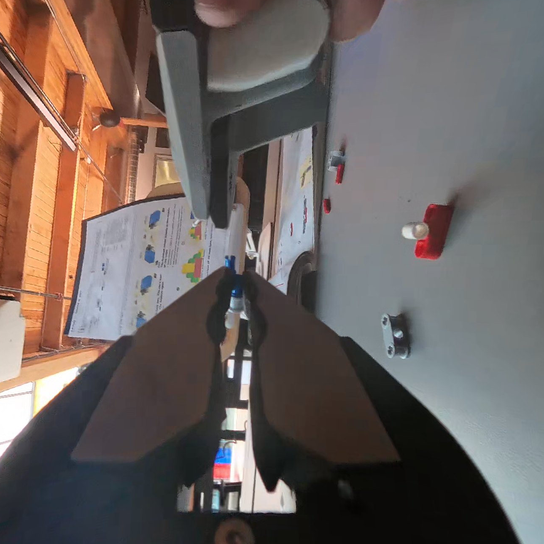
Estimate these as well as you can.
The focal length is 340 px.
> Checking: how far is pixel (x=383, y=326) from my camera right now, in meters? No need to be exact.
Looks like 0.18 m.
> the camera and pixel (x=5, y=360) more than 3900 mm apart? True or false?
False.
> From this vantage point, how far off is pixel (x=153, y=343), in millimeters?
It's roughly 88 mm from the lens.
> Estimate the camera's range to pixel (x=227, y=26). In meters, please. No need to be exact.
0.13 m from the camera.
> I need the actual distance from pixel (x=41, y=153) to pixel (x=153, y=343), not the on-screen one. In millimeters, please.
I get 5904 mm.
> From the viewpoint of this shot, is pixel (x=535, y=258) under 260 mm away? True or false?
True.
